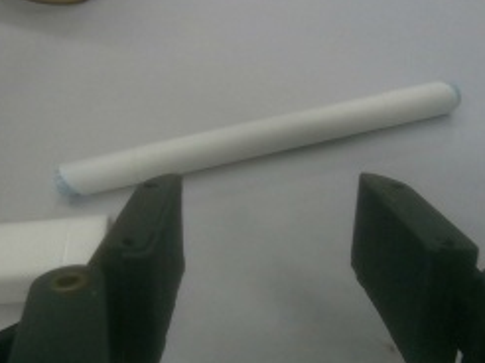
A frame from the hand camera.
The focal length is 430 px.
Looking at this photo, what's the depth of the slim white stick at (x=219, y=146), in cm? About 15.0 centimetres from the camera.
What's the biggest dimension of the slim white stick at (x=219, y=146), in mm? Roughly 143 millimetres.
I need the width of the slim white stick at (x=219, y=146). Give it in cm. Something like 1.3 centimetres.
